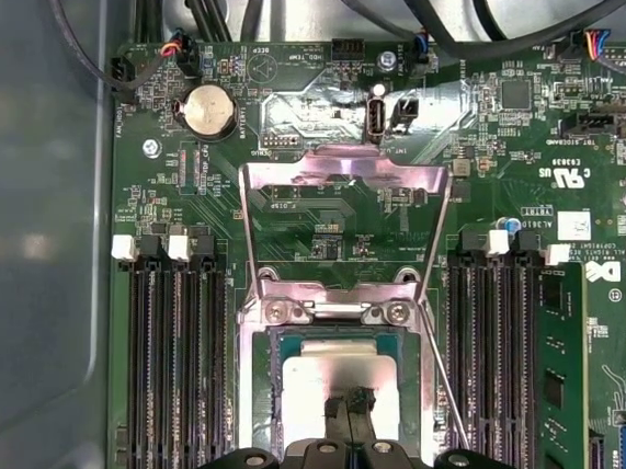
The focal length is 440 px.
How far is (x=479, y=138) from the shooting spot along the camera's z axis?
0.174 m

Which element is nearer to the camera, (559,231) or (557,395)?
(557,395)

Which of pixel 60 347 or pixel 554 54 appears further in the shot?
pixel 554 54

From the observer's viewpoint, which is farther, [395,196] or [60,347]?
[395,196]

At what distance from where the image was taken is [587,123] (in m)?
0.164

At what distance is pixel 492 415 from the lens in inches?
6.56

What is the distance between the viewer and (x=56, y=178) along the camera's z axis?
146mm

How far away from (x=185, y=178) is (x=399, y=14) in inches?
4.62

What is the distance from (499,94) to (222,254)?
13.0 cm

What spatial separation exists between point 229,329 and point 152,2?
149mm

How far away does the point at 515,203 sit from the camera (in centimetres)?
17.2

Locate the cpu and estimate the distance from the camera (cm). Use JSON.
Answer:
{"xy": [320, 382], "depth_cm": 15.7}

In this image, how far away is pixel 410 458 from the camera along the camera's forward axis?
0.103m

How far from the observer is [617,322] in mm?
169

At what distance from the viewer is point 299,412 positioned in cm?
15.6

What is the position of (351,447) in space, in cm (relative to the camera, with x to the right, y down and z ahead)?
(1.0, 5.6, 11.3)

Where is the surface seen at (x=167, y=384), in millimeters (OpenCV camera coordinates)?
(-57, 59, 171)

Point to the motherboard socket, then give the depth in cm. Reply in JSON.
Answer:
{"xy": [270, 346], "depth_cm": 16.9}

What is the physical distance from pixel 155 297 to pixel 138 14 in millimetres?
126
